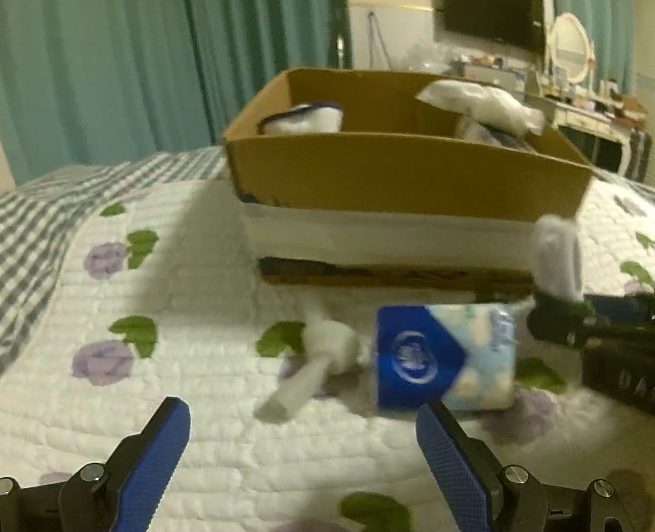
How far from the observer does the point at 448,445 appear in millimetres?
82

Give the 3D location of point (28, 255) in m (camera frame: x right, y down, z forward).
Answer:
(-0.280, -0.022, 0.234)

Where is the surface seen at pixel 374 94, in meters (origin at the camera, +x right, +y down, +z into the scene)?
(0.048, -0.168, 0.302)

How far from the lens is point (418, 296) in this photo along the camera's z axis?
8.87 inches

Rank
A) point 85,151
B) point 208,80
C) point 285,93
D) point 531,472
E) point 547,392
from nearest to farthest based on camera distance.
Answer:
1. point 531,472
2. point 547,392
3. point 285,93
4. point 85,151
5. point 208,80

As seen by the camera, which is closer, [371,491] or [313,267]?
[371,491]

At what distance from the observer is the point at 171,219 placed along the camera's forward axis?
0.919ft

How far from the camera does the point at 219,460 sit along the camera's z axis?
14.2 centimetres

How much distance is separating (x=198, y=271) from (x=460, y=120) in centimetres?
24.4

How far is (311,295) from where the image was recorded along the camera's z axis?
22.6 cm

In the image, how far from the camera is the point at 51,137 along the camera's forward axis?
2.134 ft

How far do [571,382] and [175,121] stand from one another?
5.667ft

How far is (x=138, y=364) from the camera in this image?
0.597 ft

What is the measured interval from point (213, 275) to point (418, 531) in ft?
0.693

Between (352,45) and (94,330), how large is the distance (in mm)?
2057

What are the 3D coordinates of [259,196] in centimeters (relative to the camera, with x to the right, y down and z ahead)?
(-3.6, -3.9, 18.3)

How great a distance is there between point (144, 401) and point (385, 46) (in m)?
2.122

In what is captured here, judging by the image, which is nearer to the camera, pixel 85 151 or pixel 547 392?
pixel 547 392

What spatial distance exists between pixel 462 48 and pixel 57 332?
7.434 feet

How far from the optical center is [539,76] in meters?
1.613

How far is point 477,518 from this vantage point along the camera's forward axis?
5.8cm

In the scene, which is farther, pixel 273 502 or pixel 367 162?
pixel 367 162

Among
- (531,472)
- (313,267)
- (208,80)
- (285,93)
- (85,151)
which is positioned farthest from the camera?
(208,80)
